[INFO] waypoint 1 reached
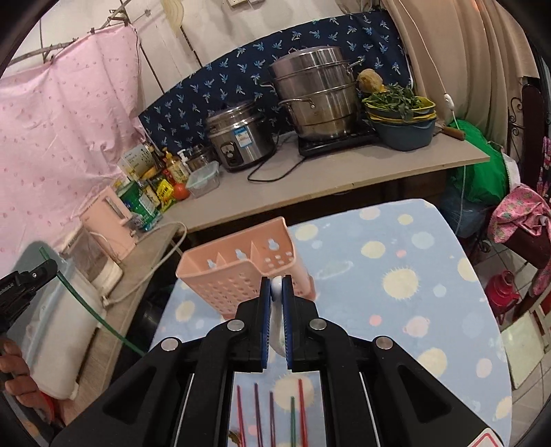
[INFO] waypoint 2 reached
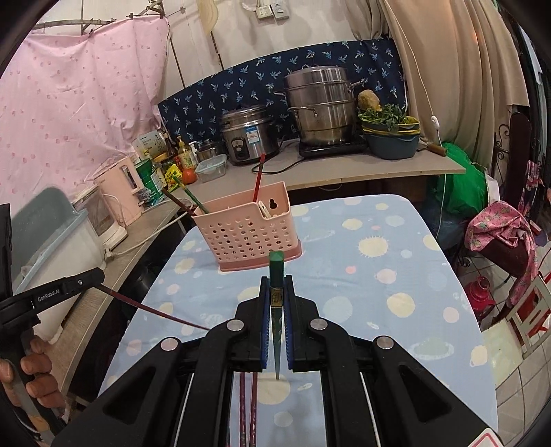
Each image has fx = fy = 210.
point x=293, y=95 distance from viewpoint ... 70 centimeters
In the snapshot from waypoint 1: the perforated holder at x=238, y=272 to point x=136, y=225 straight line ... 71 centimeters
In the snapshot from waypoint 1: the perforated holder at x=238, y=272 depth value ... 28 centimeters
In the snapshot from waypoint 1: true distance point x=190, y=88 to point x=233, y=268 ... 101 centimeters
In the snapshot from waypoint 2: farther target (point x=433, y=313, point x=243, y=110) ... Point x=243, y=110
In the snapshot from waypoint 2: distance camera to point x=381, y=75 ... 74 centimeters
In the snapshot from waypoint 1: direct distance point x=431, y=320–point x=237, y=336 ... 30 centimeters
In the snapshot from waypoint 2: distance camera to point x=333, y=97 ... 64 centimeters
